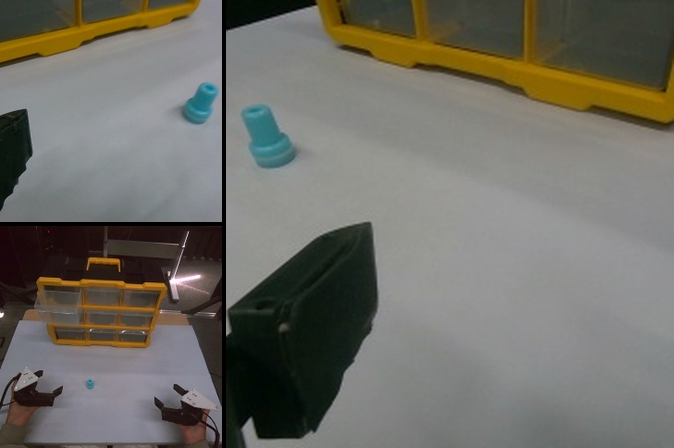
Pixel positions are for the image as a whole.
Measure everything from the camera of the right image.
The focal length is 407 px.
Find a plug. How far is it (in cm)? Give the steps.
Position in the image: (264, 137)
Opposite edges: (248, 146), (279, 128)
Span in the image = √((279 - 248)² + (146 - 128)²) = 36 px
True span ≈ 2.4 cm
Depth = focal length · true span / span in the image = 407 · 2.4 / 36 = 27.1 cm
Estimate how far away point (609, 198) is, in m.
0.245
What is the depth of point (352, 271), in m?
0.080
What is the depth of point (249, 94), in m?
0.371
